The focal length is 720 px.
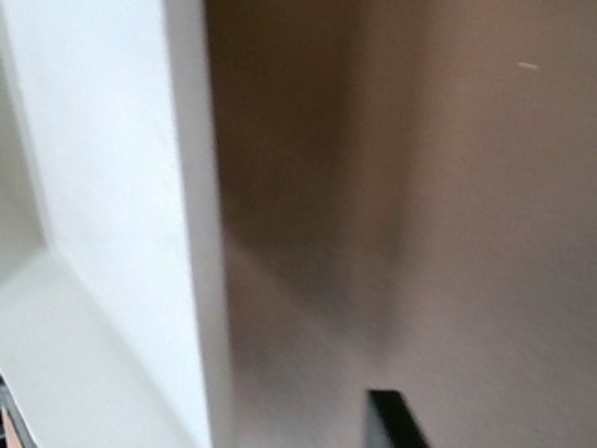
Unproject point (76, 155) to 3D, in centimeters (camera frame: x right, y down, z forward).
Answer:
(-9.6, -2.9, 29.9)

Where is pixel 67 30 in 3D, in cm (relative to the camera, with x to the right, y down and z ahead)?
(-8.3, -7.0, 24.5)

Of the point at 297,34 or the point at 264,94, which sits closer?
the point at 297,34

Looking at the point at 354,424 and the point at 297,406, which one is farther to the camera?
the point at 297,406

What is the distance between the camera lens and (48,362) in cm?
36.1

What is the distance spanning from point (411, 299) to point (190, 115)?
14.1 centimetres

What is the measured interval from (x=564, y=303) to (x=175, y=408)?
0.578ft

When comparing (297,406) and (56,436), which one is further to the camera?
(297,406)

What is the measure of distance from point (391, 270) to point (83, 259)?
0.529 ft

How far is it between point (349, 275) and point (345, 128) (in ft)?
0.23

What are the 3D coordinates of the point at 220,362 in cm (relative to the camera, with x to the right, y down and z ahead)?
(-2.7, 4.6, 24.5)

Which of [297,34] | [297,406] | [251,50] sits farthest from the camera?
[297,406]

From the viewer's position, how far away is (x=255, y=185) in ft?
1.20

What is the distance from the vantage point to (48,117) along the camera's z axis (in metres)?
0.31

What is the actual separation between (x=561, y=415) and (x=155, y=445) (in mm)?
171

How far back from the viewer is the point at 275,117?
0.33 metres

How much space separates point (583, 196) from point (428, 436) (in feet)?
0.48

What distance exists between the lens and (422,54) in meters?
0.24

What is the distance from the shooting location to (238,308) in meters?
0.43

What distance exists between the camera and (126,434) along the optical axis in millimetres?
330

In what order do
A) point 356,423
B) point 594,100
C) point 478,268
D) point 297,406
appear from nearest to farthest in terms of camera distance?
point 594,100 < point 478,268 < point 356,423 < point 297,406

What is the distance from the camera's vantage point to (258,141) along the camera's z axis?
346 mm

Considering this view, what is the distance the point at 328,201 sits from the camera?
316 millimetres
